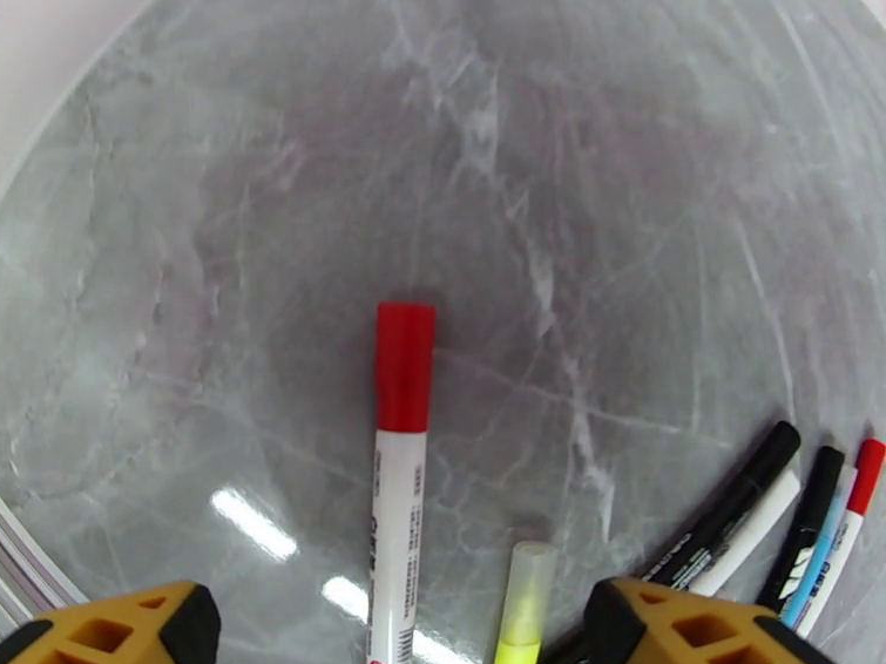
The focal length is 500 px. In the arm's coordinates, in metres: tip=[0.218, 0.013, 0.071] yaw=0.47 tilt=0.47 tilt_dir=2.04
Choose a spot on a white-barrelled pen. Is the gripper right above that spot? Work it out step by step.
White-barrelled pen: pixel (394, 551)
Spot straight below the gripper: (412, 529)
Error right in the picture ≈ -0.005 m
Error up in the picture ≈ -0.008 m
Picture right, in the arm's axes = (cos(yaw), sin(yaw)) = (cos(0.47), sin(0.47)) = (0.892, 0.453)
Picture up, in the arm's axes = (-sin(yaw), cos(yaw)) = (-0.453, 0.892)
Move = error right * picture right + error up * picture up = -0.005 * (0.892, 0.453) + (-0.008) * (-0.453, 0.892) = (-0.001, -0.009) m
New position = tip + move = (0.218, 0.013) + (-0.001, -0.009) = (0.217, 0.004) m
Distance to move = sqrt((-0.001)^2 + (-0.009)^2) = 0.009 m
Lined up (within 0.02 m)? 0.009 < 0.02, so yes
